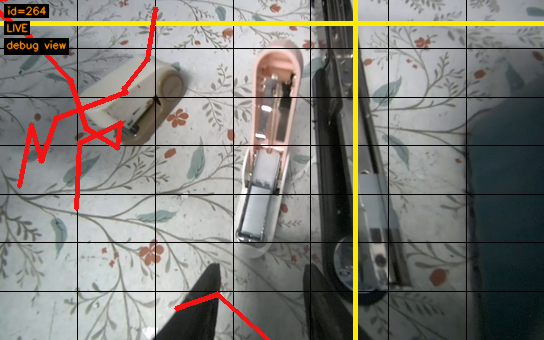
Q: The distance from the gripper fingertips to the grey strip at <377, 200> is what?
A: 6.8 cm
